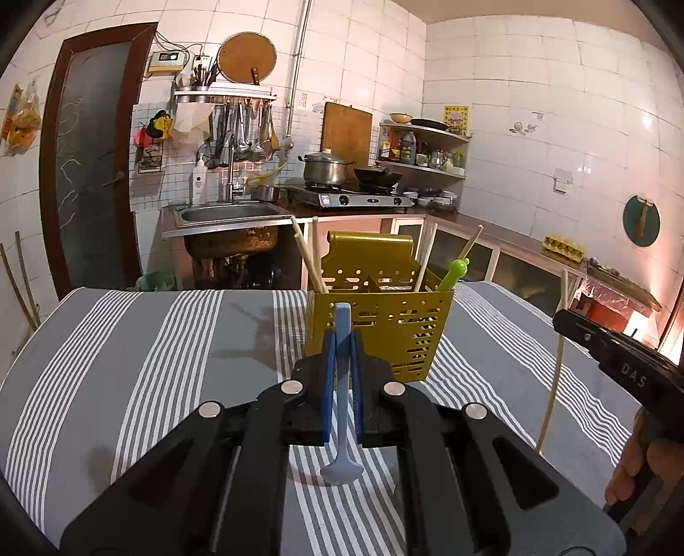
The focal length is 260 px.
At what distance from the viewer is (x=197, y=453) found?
4.4 centimetres

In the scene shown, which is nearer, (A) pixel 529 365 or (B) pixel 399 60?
(A) pixel 529 365

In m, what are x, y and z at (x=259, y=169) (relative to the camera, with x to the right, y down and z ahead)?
(-0.487, -0.612, 1.438)

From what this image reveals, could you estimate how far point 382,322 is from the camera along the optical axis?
26.2 centimetres

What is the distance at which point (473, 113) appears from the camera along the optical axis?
1.72 m

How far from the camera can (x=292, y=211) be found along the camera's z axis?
4.023 ft

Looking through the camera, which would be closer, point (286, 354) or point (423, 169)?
point (286, 354)

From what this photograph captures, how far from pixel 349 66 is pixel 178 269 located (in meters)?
1.76

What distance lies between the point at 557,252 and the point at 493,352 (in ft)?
4.72

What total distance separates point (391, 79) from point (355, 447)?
2416 millimetres

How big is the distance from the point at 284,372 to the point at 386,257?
18.9 centimetres

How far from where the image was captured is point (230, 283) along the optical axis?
140.2 cm

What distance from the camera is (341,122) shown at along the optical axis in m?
1.66

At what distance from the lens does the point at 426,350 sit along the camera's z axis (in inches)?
11.58

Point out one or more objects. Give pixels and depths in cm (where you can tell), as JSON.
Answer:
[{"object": "green utensil", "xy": [455, 274], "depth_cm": 25.4}, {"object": "yellow perforated utensil holder", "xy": [385, 329], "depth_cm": 26.7}, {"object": "dark door", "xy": [90, 180]}, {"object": "light blue spoon", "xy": [342, 428]}, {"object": "sink", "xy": [227, 214]}, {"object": "pot", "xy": [325, 169], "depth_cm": 132.6}]

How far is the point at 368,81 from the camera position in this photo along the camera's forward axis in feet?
5.45

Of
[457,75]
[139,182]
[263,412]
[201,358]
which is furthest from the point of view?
[457,75]

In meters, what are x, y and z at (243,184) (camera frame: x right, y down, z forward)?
(-0.568, -0.509, 1.398)
